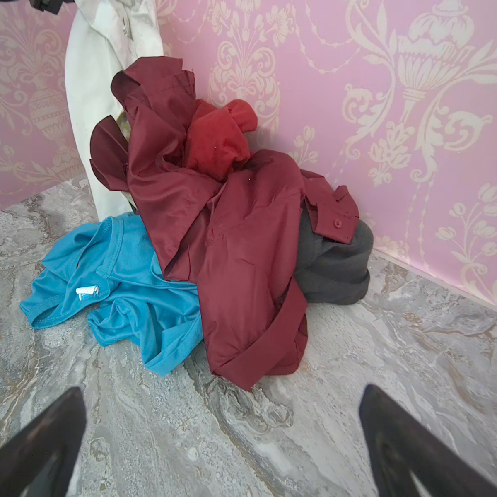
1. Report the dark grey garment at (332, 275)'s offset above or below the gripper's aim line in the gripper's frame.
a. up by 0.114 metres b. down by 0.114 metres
b.
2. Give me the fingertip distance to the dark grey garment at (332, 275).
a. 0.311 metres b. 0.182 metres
a.
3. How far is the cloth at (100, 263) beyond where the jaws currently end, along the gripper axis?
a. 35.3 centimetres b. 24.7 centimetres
b.
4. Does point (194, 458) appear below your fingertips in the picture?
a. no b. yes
b.
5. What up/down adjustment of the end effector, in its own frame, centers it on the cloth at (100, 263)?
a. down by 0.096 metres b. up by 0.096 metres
a.
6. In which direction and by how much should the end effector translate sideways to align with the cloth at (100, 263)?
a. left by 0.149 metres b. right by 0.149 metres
a.
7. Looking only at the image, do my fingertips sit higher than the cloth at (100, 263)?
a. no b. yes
a.
